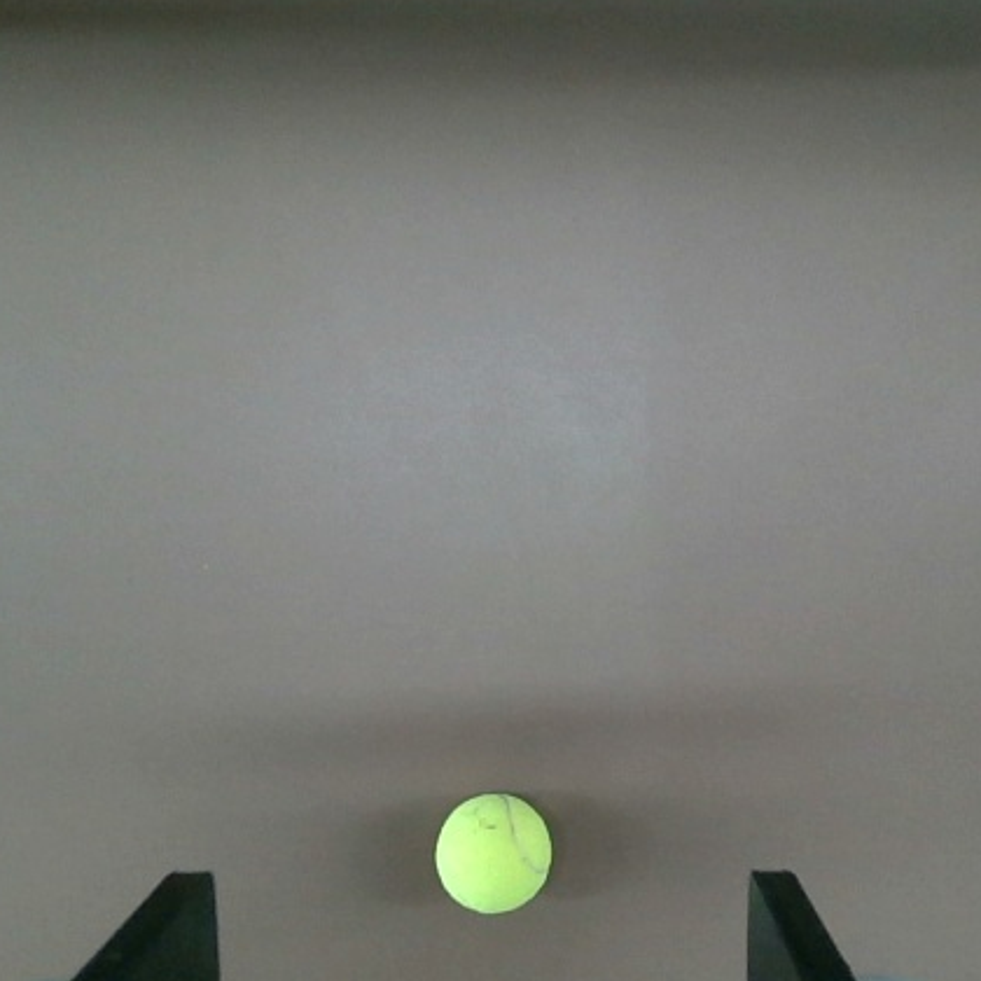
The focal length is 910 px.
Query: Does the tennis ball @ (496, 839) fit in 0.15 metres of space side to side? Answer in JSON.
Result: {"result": true}
